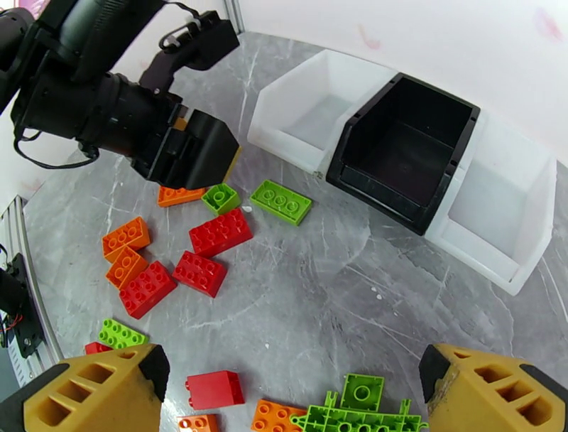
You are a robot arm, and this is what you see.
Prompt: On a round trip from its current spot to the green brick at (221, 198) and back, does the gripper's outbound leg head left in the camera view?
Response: yes

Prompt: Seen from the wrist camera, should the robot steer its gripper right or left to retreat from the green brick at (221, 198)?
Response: right

